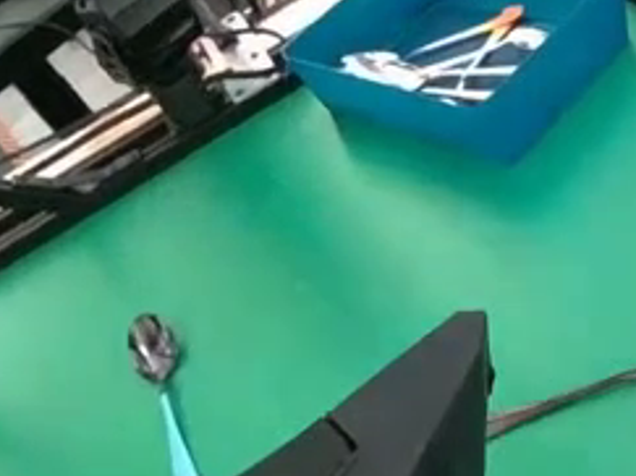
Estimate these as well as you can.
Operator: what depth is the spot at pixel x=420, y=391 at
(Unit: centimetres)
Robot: It's about 8 cm away.
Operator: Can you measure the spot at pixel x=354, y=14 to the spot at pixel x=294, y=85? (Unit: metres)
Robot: ~0.10 m
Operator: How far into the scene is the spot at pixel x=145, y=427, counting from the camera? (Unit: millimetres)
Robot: Estimated at 618 mm.
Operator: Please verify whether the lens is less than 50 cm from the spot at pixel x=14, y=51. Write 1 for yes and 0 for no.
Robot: 0
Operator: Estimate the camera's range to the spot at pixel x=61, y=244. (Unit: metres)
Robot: It's 0.85 m away.
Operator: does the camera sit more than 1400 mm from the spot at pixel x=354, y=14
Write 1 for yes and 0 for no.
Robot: 0
